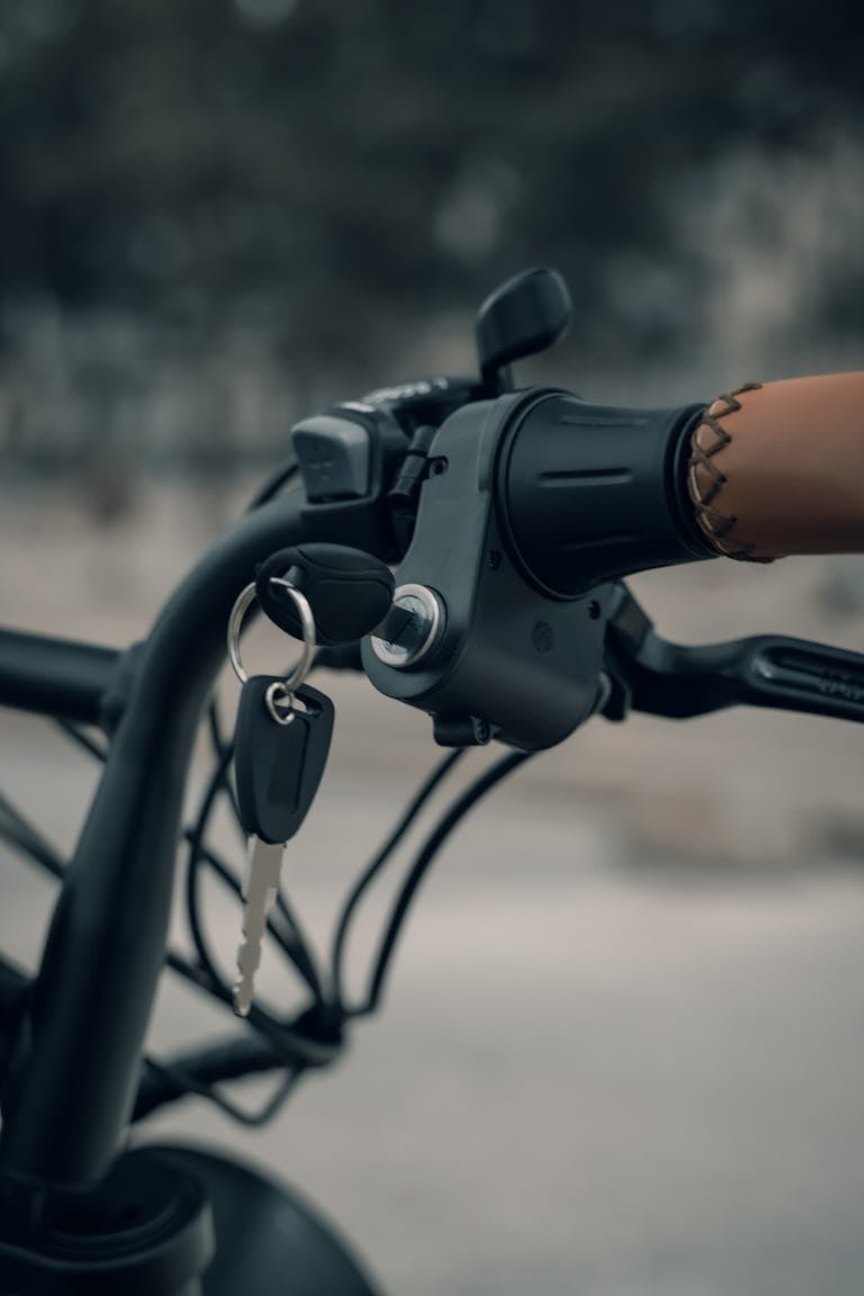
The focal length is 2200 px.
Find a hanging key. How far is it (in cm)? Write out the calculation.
Position in the image: (273, 794)
Opposite edges: (242, 1015), (284, 683)
Apparent size = √((284 - 242)² + (1015 - 683)²) = 335 px
True size ≈ 7.1 cm
Depth = focal length × true size / apparent size = 2200 × 7.1 / 335 = 46.6 cm
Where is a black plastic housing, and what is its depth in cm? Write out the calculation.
Position in the image: (489, 608)
Opposite edges: (451, 416), (521, 748)
Apparent size = √((521 - 451)² + (748 - 416)²) = 339 px
True size ≈ 7.4 cm
Depth = focal length × true size / apparent size = 2200 × 7.4 / 339 = 48.0 cm
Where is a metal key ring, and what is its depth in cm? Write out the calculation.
Position in the image: (305, 623)
Opposite edges: (242, 590), (304, 680)
Apparent size = √((304 - 242)² + (680 - 590)²) = 109 px
True size ≈ 2.3 cm
Depth = focal length × true size / apparent size = 2200 × 2.3 / 109 = 46.4 cm
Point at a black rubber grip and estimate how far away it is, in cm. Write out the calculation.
Position in the image: (596, 493)
Opposite edges: (497, 477), (692, 511)
Apparent size = √((692 - 497)² + (511 - 477)²) = 198 px
True size ≈ 4.2 cm
Depth = focal length × true size / apparent size = 2200 × 4.2 / 198 = 46.7 cm
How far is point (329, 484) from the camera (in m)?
0.514
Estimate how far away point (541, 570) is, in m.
0.482
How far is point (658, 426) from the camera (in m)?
0.460
